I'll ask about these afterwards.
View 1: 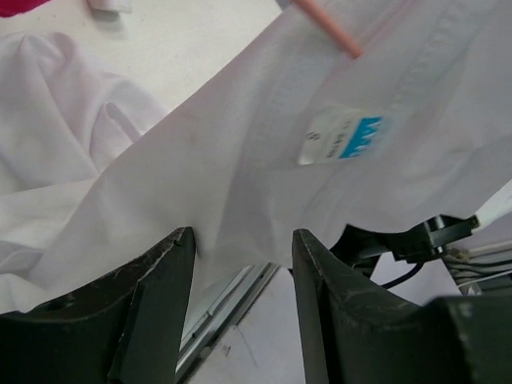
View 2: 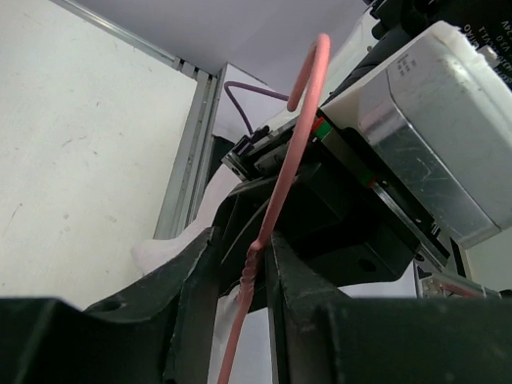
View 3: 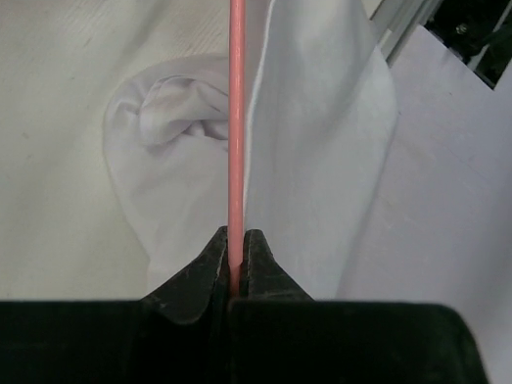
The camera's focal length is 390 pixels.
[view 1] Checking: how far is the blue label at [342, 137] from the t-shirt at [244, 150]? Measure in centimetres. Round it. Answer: roughly 4 cm
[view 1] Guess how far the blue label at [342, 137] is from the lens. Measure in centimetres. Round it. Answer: It's 14 cm away.
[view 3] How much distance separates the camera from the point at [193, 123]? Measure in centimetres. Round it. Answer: 37 cm.
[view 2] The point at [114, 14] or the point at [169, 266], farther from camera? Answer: The point at [114, 14] lies farther out.
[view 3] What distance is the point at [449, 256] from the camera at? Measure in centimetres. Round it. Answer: It's roughly 43 cm from the lens.
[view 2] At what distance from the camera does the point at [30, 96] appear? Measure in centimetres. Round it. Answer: Close to 49 cm.
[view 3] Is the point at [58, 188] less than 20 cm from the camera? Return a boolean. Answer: False
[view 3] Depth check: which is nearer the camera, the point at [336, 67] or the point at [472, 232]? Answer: Going with the point at [336, 67].
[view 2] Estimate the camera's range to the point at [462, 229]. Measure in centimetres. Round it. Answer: That's 9 cm.
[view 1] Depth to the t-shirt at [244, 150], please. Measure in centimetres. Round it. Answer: Approximately 13 cm.
